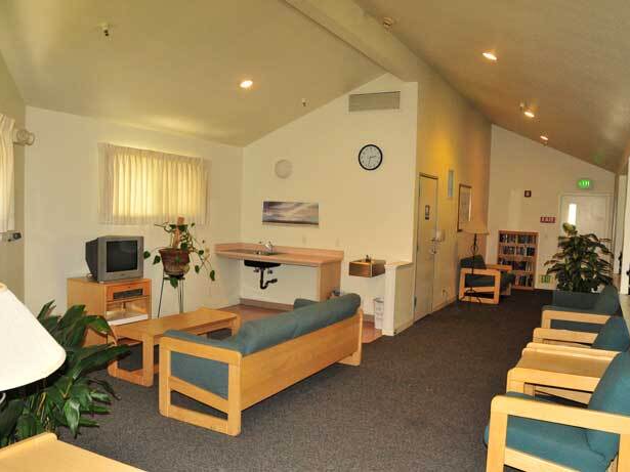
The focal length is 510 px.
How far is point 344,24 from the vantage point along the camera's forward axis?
475 cm

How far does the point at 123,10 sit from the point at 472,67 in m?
3.93

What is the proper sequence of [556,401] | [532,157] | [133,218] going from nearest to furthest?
[556,401], [133,218], [532,157]

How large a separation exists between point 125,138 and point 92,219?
1.04 metres

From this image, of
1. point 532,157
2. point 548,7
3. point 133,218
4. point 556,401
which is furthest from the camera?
point 532,157

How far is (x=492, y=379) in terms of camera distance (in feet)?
15.3

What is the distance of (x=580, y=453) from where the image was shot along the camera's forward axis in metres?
2.49

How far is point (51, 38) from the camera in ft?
13.4

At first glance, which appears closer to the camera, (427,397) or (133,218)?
(427,397)

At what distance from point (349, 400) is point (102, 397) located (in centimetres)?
203

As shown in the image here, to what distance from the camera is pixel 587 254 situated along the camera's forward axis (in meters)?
6.07

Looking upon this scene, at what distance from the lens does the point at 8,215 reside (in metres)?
4.22

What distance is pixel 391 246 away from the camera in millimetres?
6757

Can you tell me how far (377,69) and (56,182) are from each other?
407 cm

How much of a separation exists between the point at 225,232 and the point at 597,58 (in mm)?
5281

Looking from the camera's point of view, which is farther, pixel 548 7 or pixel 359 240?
pixel 359 240

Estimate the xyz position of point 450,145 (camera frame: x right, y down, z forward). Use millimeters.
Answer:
(2094, -1396, 7899)

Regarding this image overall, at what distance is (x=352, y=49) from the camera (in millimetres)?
5979

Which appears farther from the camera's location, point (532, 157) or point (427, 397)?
point (532, 157)

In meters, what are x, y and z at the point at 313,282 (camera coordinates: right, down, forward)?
(-0.01, 0.66, 7.29)

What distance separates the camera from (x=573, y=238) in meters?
6.13

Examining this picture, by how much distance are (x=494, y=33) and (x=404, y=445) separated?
342cm

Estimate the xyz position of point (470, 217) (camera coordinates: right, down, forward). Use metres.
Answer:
(2.83, -0.34, 9.28)
